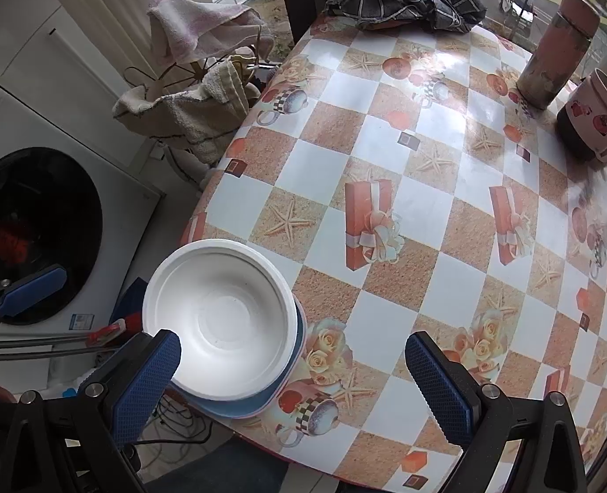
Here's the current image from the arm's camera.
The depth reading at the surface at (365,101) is 0.299m.
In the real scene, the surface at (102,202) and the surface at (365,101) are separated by 0.738m, point to point.
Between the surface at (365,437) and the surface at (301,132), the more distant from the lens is the surface at (301,132).
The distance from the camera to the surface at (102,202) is 0.628m.
